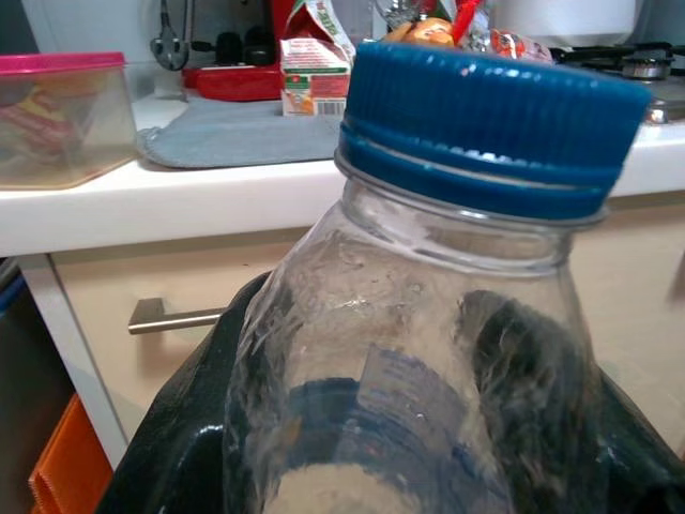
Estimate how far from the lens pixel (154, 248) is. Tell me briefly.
Maybe 27.0 cm.
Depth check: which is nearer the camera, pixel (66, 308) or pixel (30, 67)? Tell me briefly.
The closer one is pixel (30, 67).
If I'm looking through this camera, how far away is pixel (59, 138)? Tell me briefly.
I'd say 23.9 cm.
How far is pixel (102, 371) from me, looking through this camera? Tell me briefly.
About 31.1 cm.
